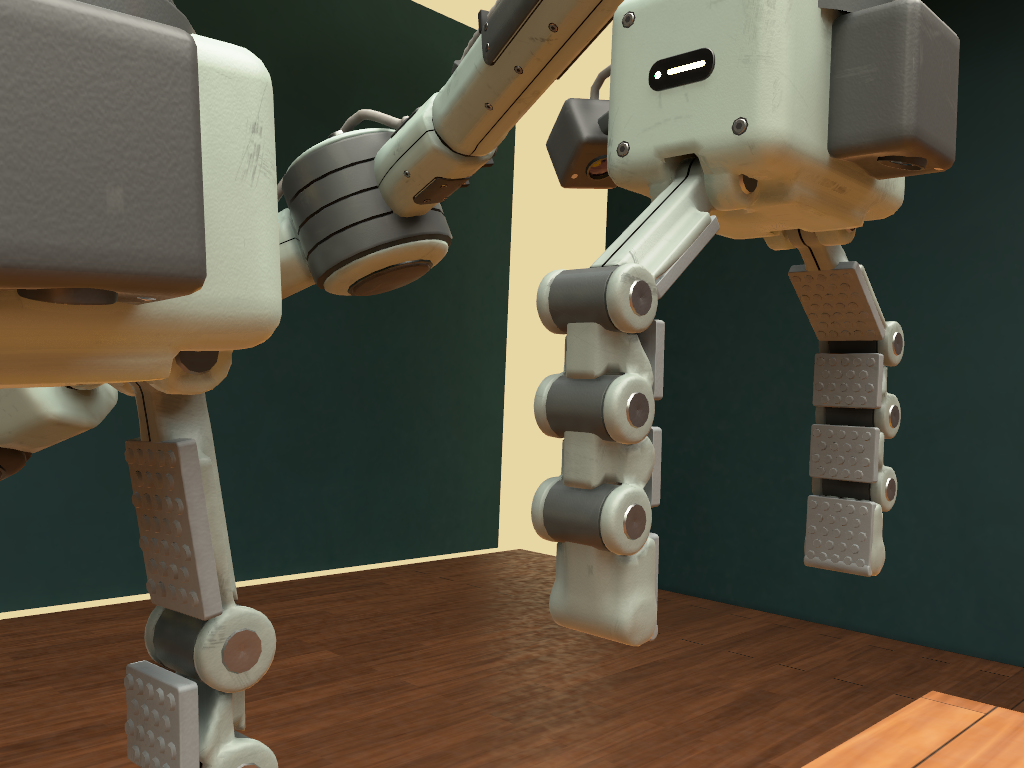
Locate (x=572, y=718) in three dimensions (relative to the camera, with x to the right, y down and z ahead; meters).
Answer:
(0.205, 1.135, 3.021)

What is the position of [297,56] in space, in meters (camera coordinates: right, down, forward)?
(-1.234, -1.883, 5.119)

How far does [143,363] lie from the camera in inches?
5.46

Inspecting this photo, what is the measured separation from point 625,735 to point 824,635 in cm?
179.4

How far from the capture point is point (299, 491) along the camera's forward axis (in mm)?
5185

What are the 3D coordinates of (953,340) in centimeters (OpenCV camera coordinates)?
(204.1, -20.1, 411.5)

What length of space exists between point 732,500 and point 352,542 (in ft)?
7.509

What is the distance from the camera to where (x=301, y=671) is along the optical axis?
3.402 metres

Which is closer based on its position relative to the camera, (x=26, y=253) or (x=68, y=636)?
(x=26, y=253)

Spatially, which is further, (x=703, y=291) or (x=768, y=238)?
(x=703, y=291)

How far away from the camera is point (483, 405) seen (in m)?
6.246

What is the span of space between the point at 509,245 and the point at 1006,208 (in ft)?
10.820

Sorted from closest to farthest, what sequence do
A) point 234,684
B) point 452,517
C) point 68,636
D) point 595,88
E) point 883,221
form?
point 234,684
point 595,88
point 68,636
point 883,221
point 452,517

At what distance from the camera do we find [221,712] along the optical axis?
158 mm

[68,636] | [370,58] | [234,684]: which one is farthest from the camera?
[370,58]

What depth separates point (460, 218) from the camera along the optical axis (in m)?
6.055

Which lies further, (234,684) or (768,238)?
(768,238)

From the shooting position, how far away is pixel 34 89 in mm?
104

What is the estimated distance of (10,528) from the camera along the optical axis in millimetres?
4085

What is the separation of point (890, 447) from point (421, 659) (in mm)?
2435

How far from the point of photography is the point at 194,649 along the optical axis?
156 mm

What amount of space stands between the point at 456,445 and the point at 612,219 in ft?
6.026

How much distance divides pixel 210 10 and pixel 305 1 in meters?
0.626
